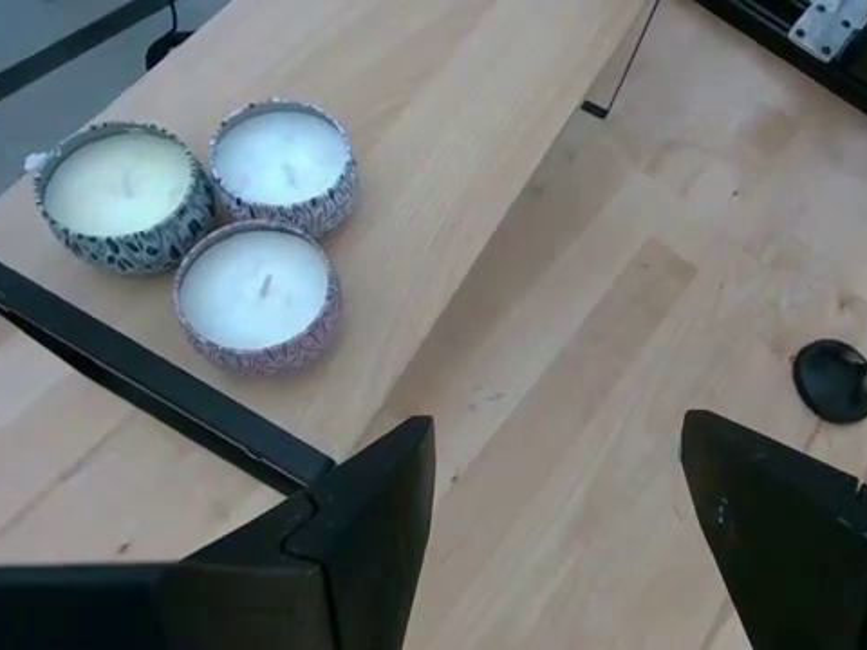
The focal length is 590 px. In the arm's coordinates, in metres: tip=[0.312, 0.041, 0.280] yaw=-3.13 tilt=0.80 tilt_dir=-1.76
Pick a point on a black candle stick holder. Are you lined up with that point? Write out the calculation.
Black candle stick holder: pixel (835, 380)
Going straight down, the gripper lands at: (424, 548)
Gap right in the picture ≈ 0.304 m
Gap up in the picture ≈ 0.124 m
Picture right, in the arm's axes = (cos(yaw), sin(yaw)) = (cos(-3.13), sin(-3.13)) = (-1.000, -0.012)
Picture up, in the arm's axes = (-sin(yaw), cos(yaw)) = (0.012, -1.000)
Move = gap right × picture right + gap up × picture up = 0.304 × (-1.000, -0.012) + 0.124 × (0.012, -1.000) = (-0.303, -0.128) m
Goal = tip + move = (0.312, 0.041) + (-0.303, -0.128) = (0.009, -0.087) m
Distance to move = √((-0.303)² + (-0.128)²) = 0.329 m
Lined up (within 0.02 m)? 0.329 ≥ 0.02, so no
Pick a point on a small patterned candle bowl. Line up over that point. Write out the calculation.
Small patterned candle bowl: pixel (125, 199)
Going straight down, the gripper lands at: (424, 548)
Gap right in the picture ≈ -0.143 m
Gap up in the picture ≈ 0.118 m
Picture right, in the arm's axes = (cos(yaw), sin(yaw)) = (cos(-3.13), sin(-3.13)) = (-1.000, -0.012)
Picture up, in the arm's axes = (-sin(yaw), cos(yaw)) = (0.012, -1.000)
Move = gap right × picture right + gap up × picture up = -0.143 × (-1.000, -0.012) + 0.118 × (0.012, -1.000) = (0.144, -0.116) m
Goal = tip + move = (0.312, 0.041) + (0.144, -0.116) = (0.456, -0.075) m
Distance to move = √(0.144² + (-0.116)²) = 0.185 m
Already lined up (within 0.02 m)? 0.185 ≥ 0.02, so no
